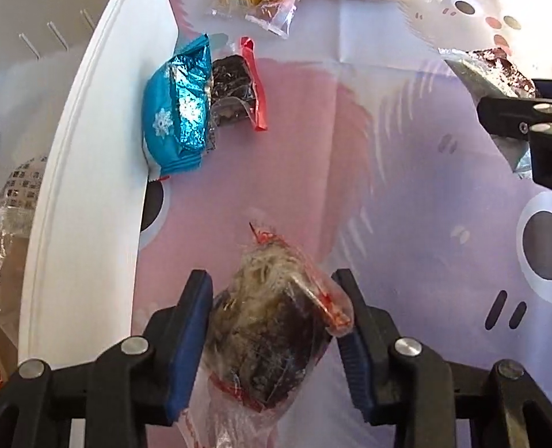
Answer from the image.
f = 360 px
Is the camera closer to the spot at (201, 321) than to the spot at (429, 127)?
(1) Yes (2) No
(1) Yes
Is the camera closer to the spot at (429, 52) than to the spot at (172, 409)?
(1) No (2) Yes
(1) No
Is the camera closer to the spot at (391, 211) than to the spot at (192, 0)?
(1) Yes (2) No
(1) Yes
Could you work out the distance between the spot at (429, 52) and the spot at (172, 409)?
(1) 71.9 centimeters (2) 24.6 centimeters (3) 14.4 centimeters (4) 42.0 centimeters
(2) 24.6 centimeters
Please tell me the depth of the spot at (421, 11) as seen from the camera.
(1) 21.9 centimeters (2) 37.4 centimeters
(1) 21.9 centimeters
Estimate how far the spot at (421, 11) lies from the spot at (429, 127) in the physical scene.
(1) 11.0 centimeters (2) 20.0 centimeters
(1) 11.0 centimeters
